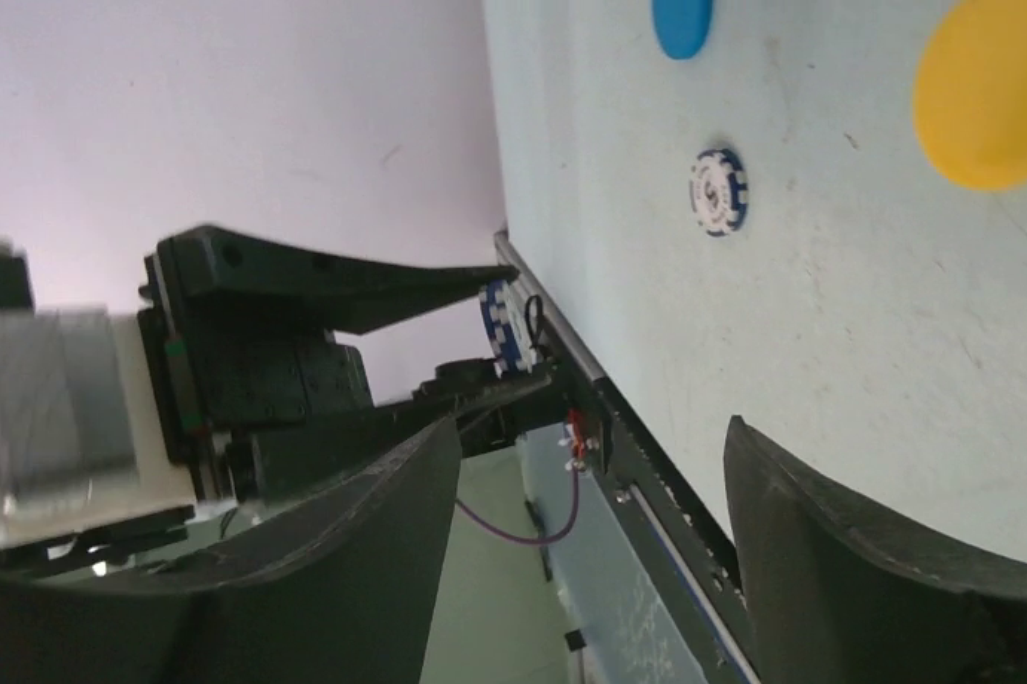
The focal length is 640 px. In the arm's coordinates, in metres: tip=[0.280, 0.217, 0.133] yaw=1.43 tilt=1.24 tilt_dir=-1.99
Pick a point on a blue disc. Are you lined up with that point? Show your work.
Blue disc: at (676, 40)
Where the gripper would land if it went straight down: (986, 332)
Gap right in the image ≈ -0.191 m
Gap up in the image ≈ 0.046 m
Image right, in the arm's axes = (cos(yaw), sin(yaw)) = (cos(1.43), sin(1.43)) = (0.140, 0.990)
Image up, in the arm's axes = (-sin(yaw), cos(yaw)) = (-0.990, 0.140)
Move = gap right × image right + gap up × image up = -0.191 × (0.140, 0.990) + 0.046 × (-0.990, 0.140) = (-0.072, -0.183) m
New position = tip + move = (0.280, 0.217) + (-0.072, -0.183) = (0.208, 0.034) m
Length of the move = √((-0.072)² + (-0.183)²) = 0.197 m
Lined up (within 0.02 m)? 0.197 ≥ 0.02, so no
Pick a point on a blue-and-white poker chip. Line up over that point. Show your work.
Blue-and-white poker chip: at (715, 185)
Where the gripper would land if it went straight down: (986, 332)
Gap right in the image ≈ -0.144 m
Gap up in the image ≈ -0.007 m, after correcting for the viewing angle (in raw pixels, the point is above the landing spot)
Image right, in the arm's axes = (cos(yaw), sin(yaw)) = (cos(1.43), sin(1.43)) = (0.140, 0.990)
Image up, in the arm's axes = (-sin(yaw), cos(yaw)) = (-0.990, 0.140)
Move = gap right × image right + gap up × image up = -0.144 × (0.140, 0.990) + (-0.007) × (-0.990, 0.140) = (-0.013, -0.144) m
New position = tip + move = (0.280, 0.217) + (-0.013, -0.144) = (0.267, 0.073) m
Length of the move = √((-0.013)² + (-0.144)²) = 0.145 m
Lined up already (within 0.02 m)? 0.145 ≥ 0.02, so no
